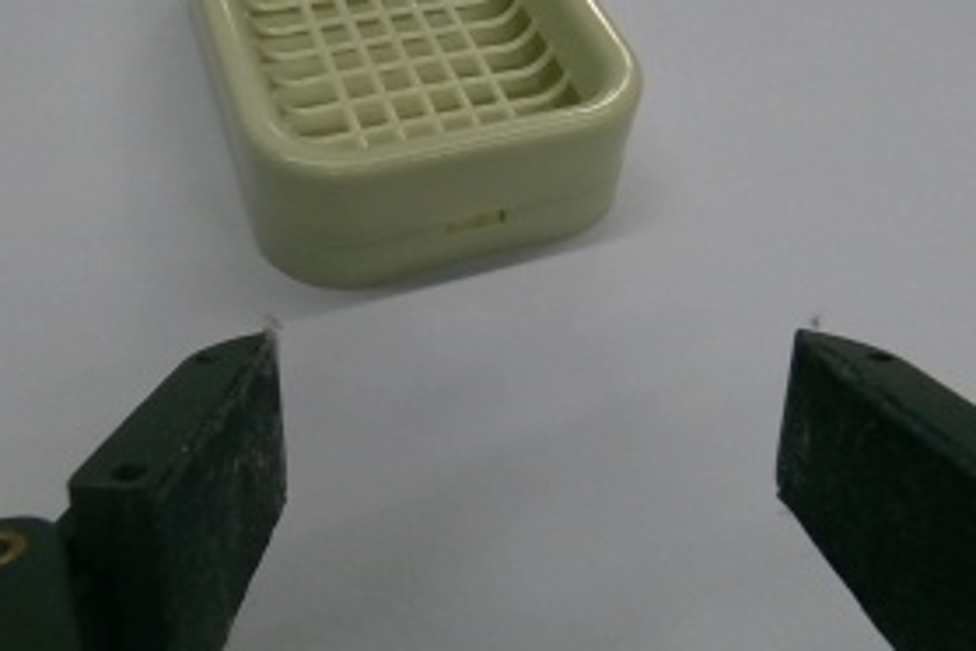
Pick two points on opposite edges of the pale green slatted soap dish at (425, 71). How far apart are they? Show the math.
Actual span ≈ 8.4 cm
Edges: (225, 114), (605, 21)
Apparent span = sqrt((605 - 225)^2 + (114 - 21)^2) = 391 px
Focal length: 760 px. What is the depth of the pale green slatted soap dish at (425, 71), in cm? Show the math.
Distance from the camera = focal length * actual span / apparent span = 760 * 8.4 / 391 = 16.3 cm
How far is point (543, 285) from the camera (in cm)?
16.7
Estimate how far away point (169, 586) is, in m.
0.07
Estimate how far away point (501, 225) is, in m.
0.16
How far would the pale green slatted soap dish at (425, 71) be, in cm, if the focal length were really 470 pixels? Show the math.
Distance from the camera = focal length * actual span / apparent span = 470 * 8.4 / 391 = 10.1 cm
